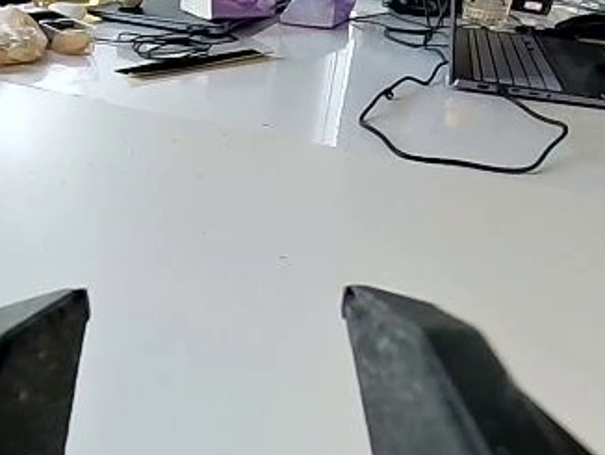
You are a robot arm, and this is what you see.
Query: What's farther from the viewpoint: the spot at pixel x=405, y=350 or the spot at pixel x=255, y=90?
Result: The spot at pixel x=255, y=90 lies farther out.
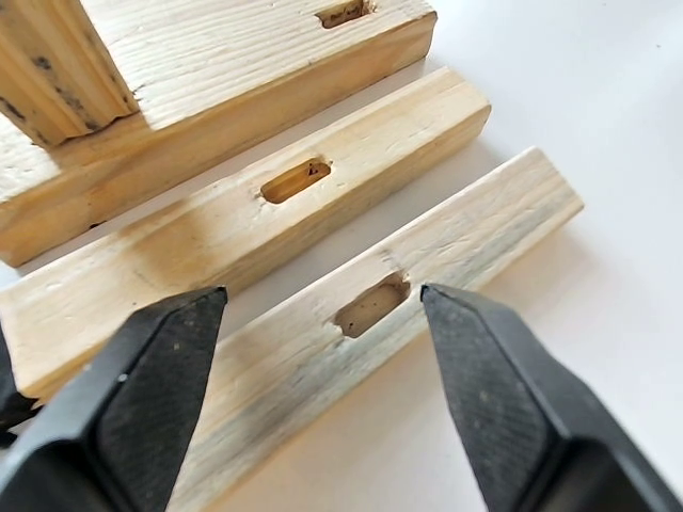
Query: What's farther from the viewpoint: the spot at pixel x=188, y=125 or the spot at pixel x=456, y=335?
Result: The spot at pixel x=188, y=125 lies farther out.
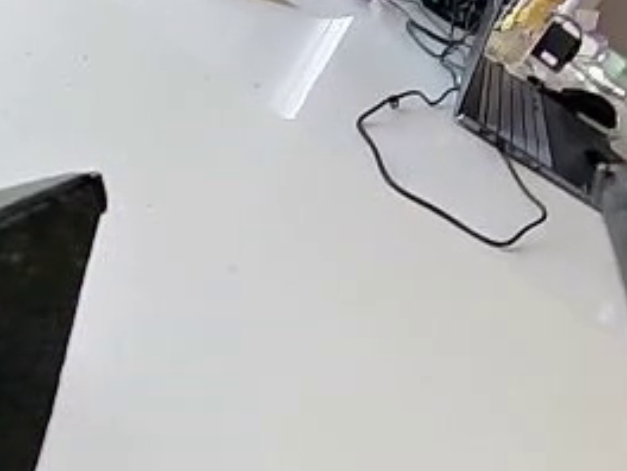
Query: What's farther from the viewpoint: the spot at pixel x=238, y=179 or the spot at pixel x=96, y=355?
Result: The spot at pixel x=238, y=179 lies farther out.
